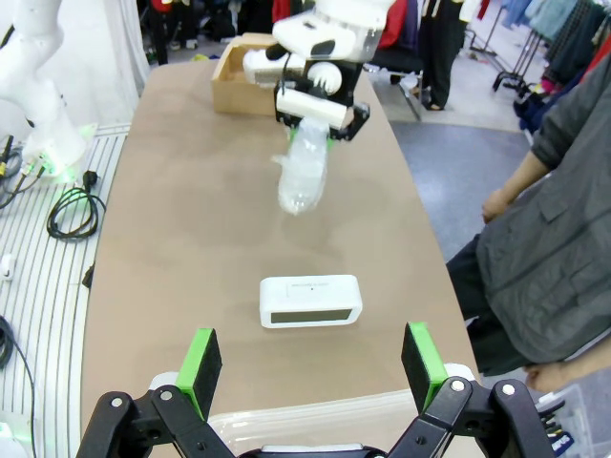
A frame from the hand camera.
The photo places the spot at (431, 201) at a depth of 191.7 cm.
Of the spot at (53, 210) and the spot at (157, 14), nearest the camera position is the spot at (53, 210).
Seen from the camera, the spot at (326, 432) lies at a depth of 41.1 cm.
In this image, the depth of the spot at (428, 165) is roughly 208.2 cm.
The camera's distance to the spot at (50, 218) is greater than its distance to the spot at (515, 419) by 60.4 cm.
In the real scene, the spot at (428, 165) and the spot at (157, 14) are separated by 193.5 cm, point to point.
